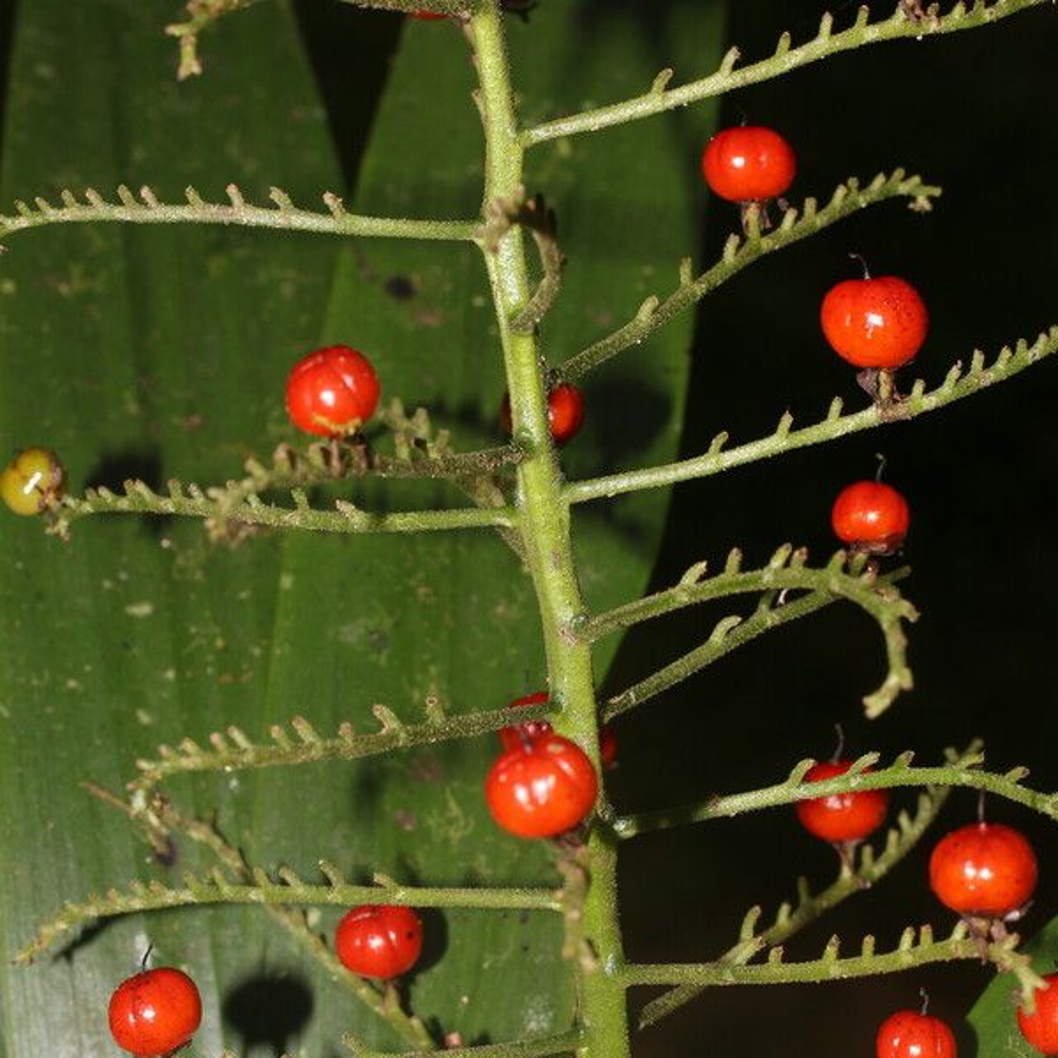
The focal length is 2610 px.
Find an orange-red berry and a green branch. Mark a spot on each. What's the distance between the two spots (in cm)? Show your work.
Orange-red berry: at (542, 789), depth ≈ 17.0 cm
Green branch: at (279, 894), depth ≈ 18.9 cm
Offset in the image plane ≈ 2.1 cm
Depth offset = 18.9 - 17.0 = 1.9 cm
Straight-line distance = sqrt(offset in the image plane^2 + depth offset^2) = sqrt(2.1^2 + 1.9^2) = 2.8 cm
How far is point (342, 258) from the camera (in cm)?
25.2
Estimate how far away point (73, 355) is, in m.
0.25
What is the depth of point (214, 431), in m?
0.25
